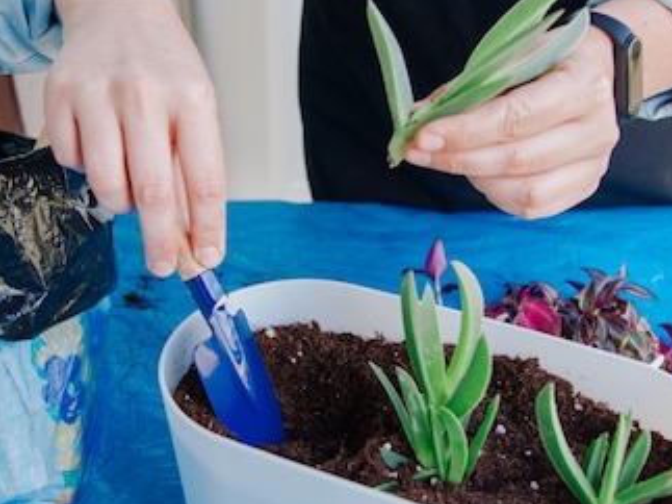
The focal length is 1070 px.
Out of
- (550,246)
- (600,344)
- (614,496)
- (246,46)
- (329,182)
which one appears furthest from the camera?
(246,46)

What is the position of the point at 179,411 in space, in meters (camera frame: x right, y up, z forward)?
(-0.08, -0.08, 0.57)

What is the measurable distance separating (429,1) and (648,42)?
0.27 metres

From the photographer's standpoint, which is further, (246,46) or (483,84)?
(246,46)

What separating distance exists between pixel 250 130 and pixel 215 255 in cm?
113

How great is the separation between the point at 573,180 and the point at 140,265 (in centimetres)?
43

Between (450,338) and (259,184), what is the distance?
1.10 m

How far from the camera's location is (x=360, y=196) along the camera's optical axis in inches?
42.6

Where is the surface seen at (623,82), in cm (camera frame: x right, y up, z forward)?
(18, 11, 68)

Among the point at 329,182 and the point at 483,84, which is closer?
the point at 483,84

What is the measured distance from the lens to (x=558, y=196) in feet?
2.12

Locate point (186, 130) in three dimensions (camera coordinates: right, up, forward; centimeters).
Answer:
(-8, 6, 56)

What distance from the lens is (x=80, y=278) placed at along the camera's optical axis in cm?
65

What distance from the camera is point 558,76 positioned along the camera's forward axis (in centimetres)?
61

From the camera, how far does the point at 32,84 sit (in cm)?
139

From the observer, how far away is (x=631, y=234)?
3.13ft

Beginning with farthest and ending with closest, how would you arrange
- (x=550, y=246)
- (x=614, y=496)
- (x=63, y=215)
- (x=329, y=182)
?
(x=329, y=182) > (x=550, y=246) > (x=63, y=215) > (x=614, y=496)

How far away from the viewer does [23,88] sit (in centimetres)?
138

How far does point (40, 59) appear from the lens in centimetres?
78

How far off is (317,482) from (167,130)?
20 cm

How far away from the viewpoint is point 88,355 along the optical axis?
2.28ft

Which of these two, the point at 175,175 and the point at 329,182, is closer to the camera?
the point at 175,175

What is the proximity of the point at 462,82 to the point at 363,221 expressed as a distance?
44 cm
